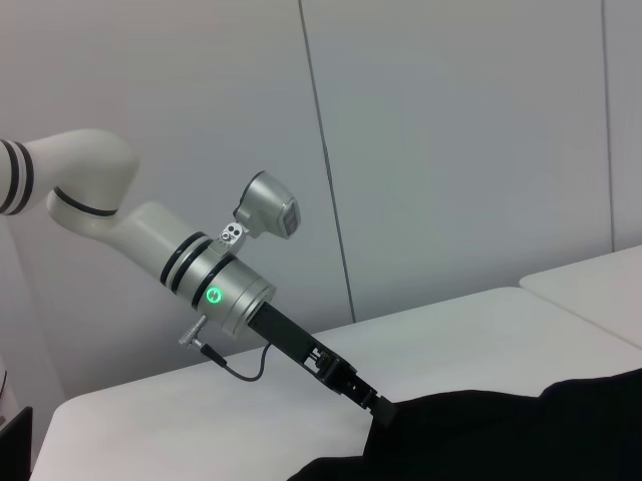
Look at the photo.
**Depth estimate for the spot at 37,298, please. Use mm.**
792 millimetres

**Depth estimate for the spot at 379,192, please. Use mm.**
825 millimetres

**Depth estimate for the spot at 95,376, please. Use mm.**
830 millimetres

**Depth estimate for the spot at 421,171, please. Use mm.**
826 millimetres

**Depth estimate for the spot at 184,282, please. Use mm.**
501 millimetres

